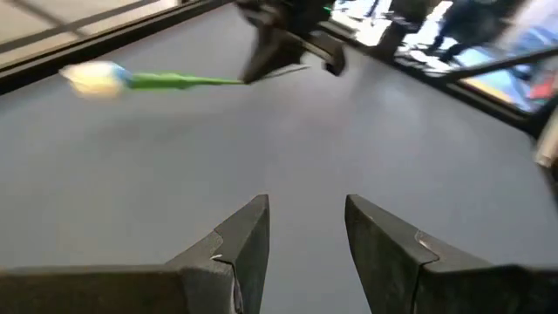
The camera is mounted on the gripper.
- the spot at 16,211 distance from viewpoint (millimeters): 236
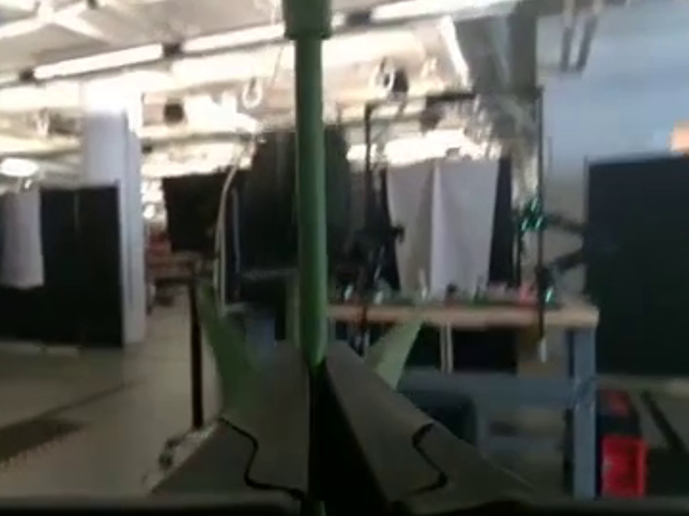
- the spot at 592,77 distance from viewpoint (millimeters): 4872
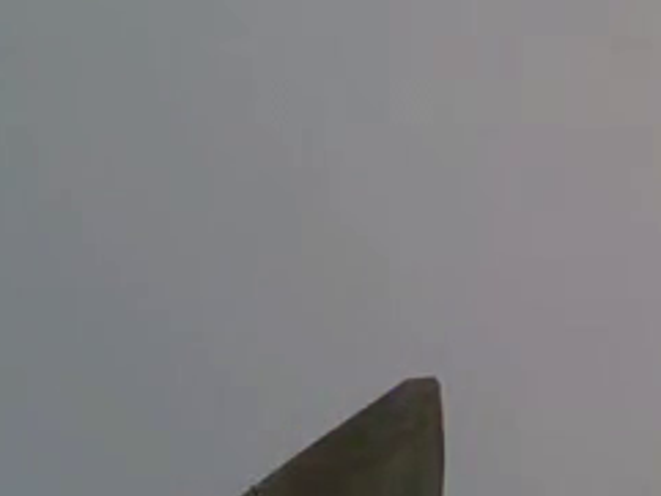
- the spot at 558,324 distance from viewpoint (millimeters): 245
